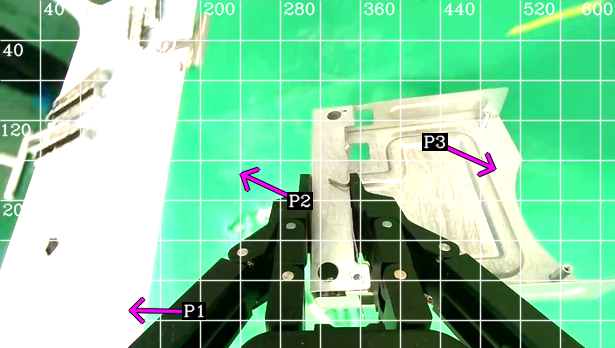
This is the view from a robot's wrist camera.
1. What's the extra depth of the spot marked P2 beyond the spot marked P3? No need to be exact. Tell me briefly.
Just about 9 centimeters.
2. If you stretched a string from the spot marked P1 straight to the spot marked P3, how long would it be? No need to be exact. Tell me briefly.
Approximately 43 centimeters.
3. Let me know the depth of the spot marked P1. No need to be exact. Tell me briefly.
40 centimeters, roughly.
